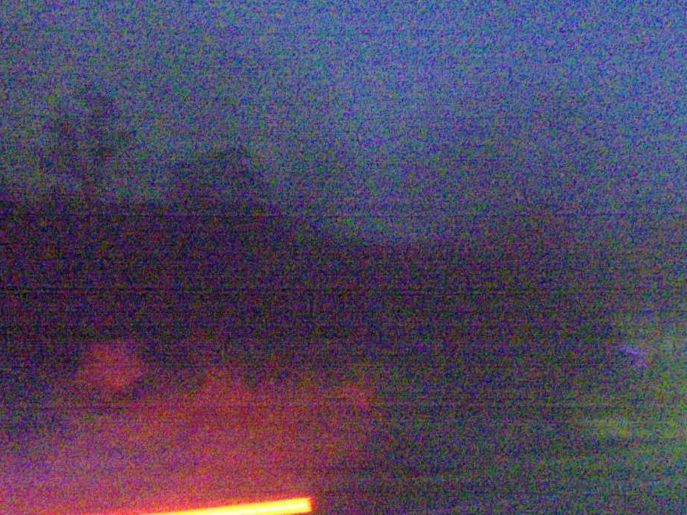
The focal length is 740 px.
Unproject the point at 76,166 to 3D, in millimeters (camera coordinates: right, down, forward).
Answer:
(-4025, -1314, 11262)

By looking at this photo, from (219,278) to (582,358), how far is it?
7.78 meters

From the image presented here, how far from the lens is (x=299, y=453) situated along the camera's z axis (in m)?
3.32

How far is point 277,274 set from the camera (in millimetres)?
11709

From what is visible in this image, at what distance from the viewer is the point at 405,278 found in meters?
13.3

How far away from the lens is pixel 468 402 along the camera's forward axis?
1204cm

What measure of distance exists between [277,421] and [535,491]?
14.5ft

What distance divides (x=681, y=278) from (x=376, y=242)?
16.7 ft

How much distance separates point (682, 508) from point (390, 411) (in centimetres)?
497

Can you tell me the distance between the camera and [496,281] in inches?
563

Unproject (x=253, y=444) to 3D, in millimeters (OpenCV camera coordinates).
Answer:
(-399, 795, 3203)

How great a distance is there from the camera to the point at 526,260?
15538 mm

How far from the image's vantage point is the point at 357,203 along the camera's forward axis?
13.4m

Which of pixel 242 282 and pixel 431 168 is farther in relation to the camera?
pixel 431 168

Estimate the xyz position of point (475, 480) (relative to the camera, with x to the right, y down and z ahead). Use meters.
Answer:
(1.37, 2.22, 7.50)

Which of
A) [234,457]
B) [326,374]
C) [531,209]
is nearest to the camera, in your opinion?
[234,457]

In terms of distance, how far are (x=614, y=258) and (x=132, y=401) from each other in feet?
47.1

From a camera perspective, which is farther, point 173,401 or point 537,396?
point 537,396

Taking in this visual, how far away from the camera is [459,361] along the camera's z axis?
13.1 m

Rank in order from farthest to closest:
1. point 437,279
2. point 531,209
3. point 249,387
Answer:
point 531,209
point 437,279
point 249,387

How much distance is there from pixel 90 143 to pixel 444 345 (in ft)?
22.4

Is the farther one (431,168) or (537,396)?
(431,168)

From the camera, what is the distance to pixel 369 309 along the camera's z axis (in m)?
13.2
